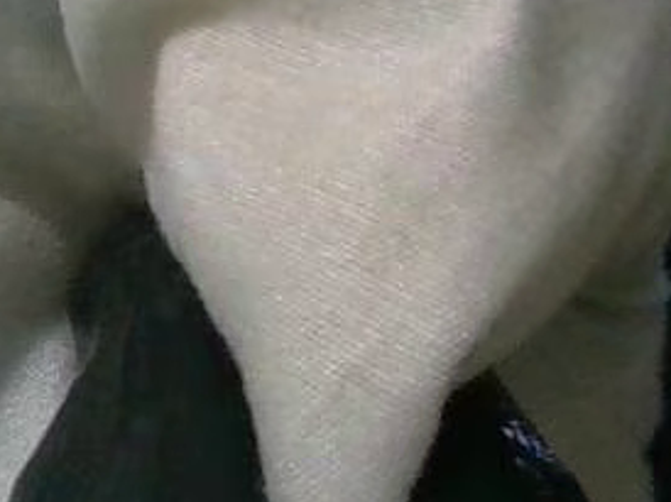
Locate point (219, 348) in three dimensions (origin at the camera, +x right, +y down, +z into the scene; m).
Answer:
(-0.007, 0.006, 0.062)

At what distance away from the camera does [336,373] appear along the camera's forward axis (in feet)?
0.193

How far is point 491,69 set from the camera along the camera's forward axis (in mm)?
62

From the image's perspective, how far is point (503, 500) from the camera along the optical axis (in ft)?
0.193

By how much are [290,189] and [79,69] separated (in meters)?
0.022

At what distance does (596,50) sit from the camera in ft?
0.217

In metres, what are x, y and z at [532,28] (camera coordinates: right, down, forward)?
(0.012, -0.014, 0.063)

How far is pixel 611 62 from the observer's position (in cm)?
6.7

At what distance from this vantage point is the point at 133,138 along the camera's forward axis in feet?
0.241

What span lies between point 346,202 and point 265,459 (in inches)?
0.63

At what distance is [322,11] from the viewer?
0.065 meters

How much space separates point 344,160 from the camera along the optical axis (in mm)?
61

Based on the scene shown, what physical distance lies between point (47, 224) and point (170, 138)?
0.024 metres

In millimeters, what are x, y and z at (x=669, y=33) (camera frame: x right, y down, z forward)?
(22, -15, 72)

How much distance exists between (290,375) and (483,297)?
0.48 inches

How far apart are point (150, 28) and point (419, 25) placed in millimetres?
19

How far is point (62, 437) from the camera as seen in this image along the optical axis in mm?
62
